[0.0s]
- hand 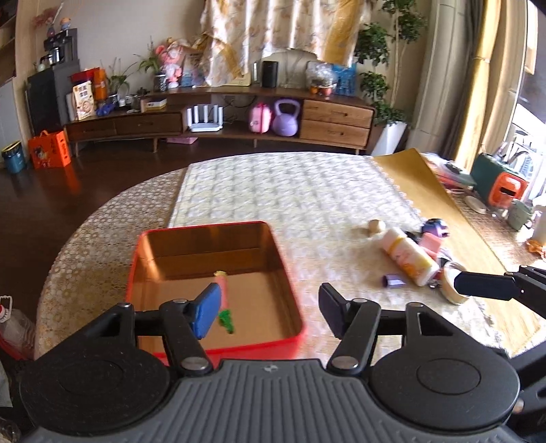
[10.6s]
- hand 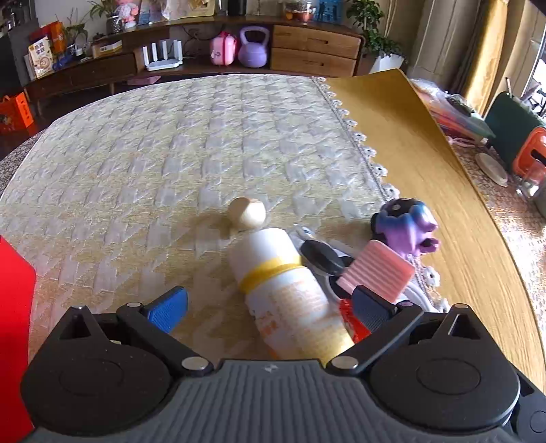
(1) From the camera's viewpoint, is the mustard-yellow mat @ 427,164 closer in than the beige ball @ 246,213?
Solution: no
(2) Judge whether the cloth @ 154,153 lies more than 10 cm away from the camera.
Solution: yes
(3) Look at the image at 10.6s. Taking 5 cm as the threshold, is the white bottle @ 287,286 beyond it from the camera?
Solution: yes
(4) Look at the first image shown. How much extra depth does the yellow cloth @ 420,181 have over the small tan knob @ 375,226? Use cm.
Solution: 21.2 cm
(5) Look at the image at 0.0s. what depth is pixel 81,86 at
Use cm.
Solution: 143.0 cm
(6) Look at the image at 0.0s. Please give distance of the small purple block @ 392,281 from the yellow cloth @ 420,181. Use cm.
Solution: 45.6 cm
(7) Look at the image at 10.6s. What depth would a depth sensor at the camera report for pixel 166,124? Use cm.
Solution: 30.5 cm
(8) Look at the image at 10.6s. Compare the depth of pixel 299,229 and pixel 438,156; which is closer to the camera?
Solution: pixel 299,229
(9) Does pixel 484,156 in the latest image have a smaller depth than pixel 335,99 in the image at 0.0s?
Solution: yes
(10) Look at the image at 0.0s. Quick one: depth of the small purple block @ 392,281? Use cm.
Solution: 34.6 cm
